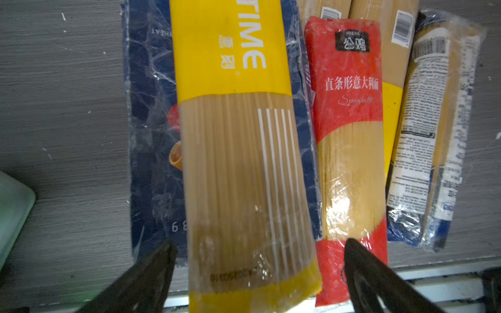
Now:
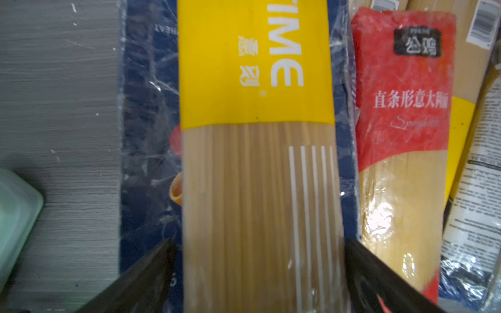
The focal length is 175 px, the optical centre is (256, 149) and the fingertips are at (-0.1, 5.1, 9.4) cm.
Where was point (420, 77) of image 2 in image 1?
[355, 66]
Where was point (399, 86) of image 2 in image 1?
[342, 74]
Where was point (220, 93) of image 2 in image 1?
[207, 74]
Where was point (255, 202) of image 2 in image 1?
[237, 148]
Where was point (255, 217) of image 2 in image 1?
[237, 158]
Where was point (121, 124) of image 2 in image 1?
[129, 103]
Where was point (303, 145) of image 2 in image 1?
[268, 108]
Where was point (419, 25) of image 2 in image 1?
[352, 29]
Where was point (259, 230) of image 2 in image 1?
[240, 168]
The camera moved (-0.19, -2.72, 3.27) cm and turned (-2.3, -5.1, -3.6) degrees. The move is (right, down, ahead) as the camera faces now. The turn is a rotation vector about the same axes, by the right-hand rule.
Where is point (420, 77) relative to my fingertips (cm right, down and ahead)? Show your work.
In image 1: (355, 66)
Lens distortion: small
Corrected for the turn = (355, 66) rotated by (2.3, 5.1, 3.6) degrees = (385, 59)
Disparity in x = 385 - 420 = -35 px
Pixels from centre = 385 - 256 = 129 px
Depth = (focal length × move right - pixels from centre × move ahead) / disparity = (175 × (-0.19) - 129 × 3.27) / (-35) = (-33.25 - 421.83) / (-35) = -455.08 / (-35) = 13.0 cm
Right of the camera ≈ 12.1 cm
Down from the camera ≈ -5.0 cm
Offset = (right, down, depth) - fingertips = (12.1, -5.0, 13.0) - (-0.1, 5.1, 9.4) = (12.2, -10.1, 3.6) cm
Between the fingers? no
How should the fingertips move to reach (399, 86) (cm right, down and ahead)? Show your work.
In image 1: (342, 74)
Lens distortion: small
Corrected for the turn = (342, 74) rotated by (2.3, 5.1, 3.6) degrees = (369, 68)
Disparity in x = 369 - 399 = -30 px
Pixels from centre = 369 - 256 = 113 px
Depth = (focal length × move right - pixels from centre × move ahead) / disparity = (175 × (-0.19) - 113 × 3.27) / (-30) = (-33.25 - 369.51) / (-30) = -402.76 / (-30) = 13.4 cm
Right of the camera ≈ 10.9 cm
Down from the camera ≈ -4.5 cm
Offset = (right, down, depth) - fingertips = (10.9, -4.5, 13.4) - (-0.1, 5.1, 9.4) = (11.0, -9.6, 4.0) cm
Between the fingers? no
